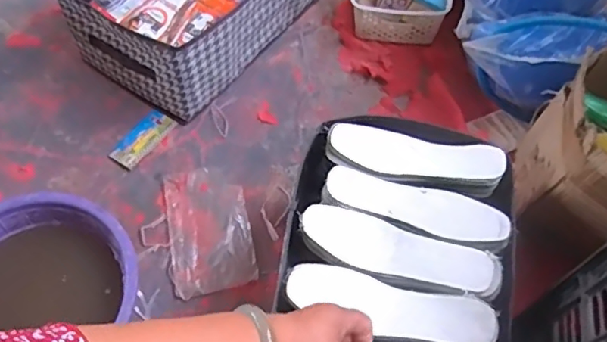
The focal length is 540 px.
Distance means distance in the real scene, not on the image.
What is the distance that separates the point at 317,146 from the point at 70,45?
1.987 ft

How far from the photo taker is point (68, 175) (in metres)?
0.922

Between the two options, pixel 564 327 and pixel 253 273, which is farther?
pixel 253 273

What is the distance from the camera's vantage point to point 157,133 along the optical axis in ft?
3.154

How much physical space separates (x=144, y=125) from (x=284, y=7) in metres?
0.344

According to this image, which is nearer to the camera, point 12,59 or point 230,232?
point 230,232

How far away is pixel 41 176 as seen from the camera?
0.934m

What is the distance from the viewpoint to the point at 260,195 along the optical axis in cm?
90.2

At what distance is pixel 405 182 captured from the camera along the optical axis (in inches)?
28.40

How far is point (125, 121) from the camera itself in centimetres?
96.9

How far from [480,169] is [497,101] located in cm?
27.9

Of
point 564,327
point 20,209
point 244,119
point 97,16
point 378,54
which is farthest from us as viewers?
point 378,54

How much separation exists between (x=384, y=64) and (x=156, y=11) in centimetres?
45.3

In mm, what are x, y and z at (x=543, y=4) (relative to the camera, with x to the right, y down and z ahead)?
(381, -264, 854)

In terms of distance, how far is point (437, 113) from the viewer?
0.981 meters

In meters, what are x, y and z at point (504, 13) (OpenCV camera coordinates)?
(0.331, -0.260, 0.887)

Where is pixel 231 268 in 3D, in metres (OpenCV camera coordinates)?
(-0.113, 0.153, 0.839)

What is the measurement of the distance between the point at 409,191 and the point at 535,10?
39.7cm

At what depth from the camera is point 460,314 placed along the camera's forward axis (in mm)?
603

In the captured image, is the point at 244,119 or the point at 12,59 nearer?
the point at 244,119

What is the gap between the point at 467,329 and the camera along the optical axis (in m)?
0.594

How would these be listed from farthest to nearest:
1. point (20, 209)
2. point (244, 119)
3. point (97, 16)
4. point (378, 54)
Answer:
1. point (378, 54)
2. point (244, 119)
3. point (97, 16)
4. point (20, 209)

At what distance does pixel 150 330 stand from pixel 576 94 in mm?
611
